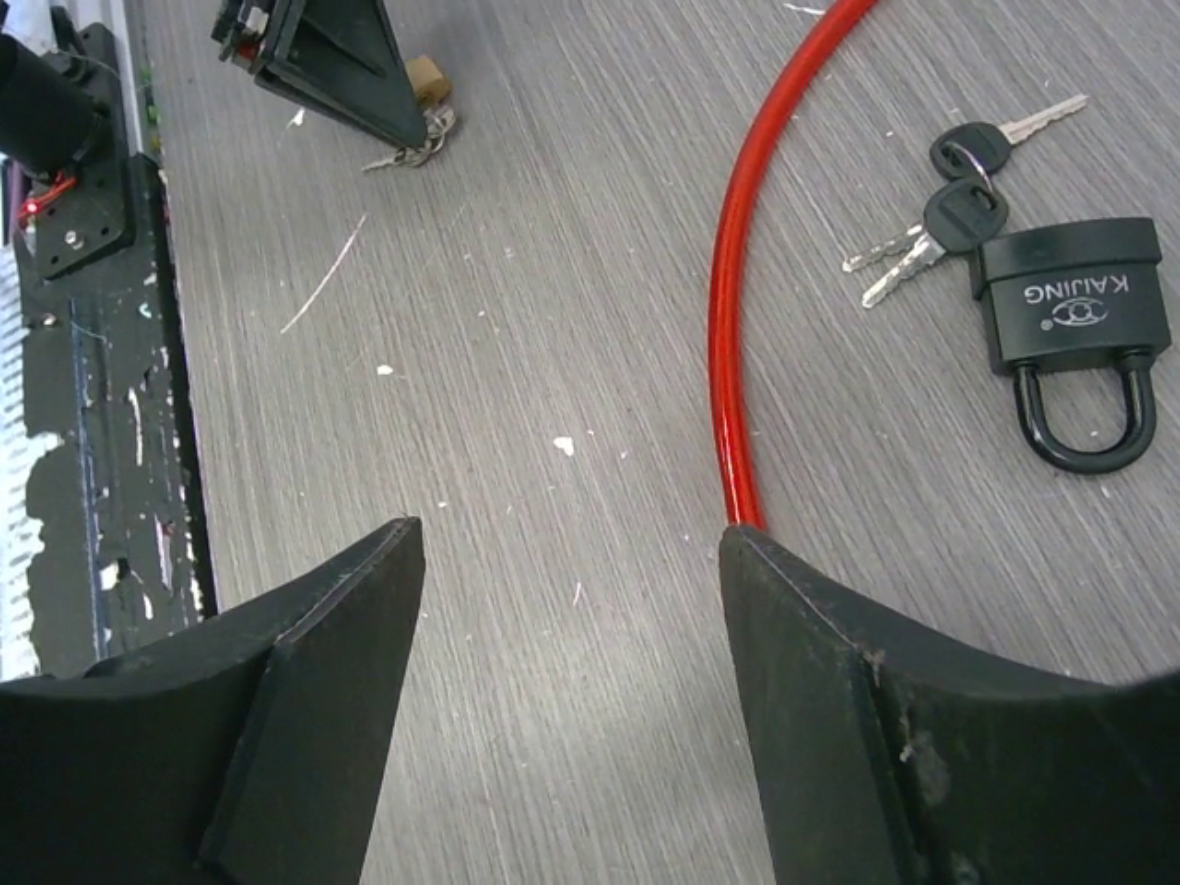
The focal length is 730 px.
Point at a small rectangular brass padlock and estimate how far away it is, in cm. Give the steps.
Position in the image: (1066, 294)
Endpoints: (1061, 226), (1090, 473)
Span in pixels = sqrt((1090 - 1061)**2 + (473 - 226)**2) = 249 px
Actual span ~ 8.8 cm
Depth = focal length * actual span / span in pixels = 730 * 8.8 / 249 = 25.8 cm
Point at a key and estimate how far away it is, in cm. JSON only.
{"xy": [965, 212], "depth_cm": 28.2}
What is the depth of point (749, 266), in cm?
31.8
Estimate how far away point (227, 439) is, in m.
0.380
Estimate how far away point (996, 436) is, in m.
0.269
